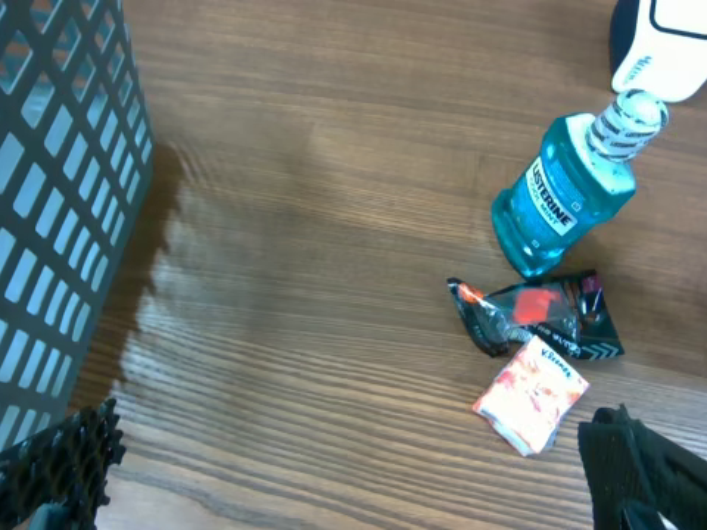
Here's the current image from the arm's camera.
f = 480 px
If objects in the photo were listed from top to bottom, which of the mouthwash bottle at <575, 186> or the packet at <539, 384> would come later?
the packet
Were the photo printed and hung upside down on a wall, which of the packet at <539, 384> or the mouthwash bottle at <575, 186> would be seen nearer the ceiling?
the packet
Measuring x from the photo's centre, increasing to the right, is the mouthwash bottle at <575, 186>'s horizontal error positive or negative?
positive
